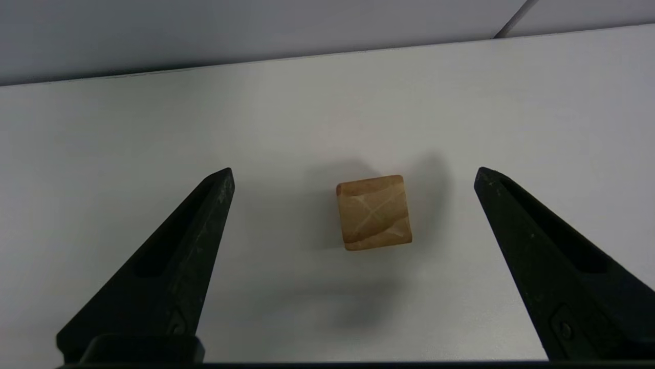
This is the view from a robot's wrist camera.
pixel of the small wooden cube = (374,212)
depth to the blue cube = not found
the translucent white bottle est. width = translucent white bottle not found
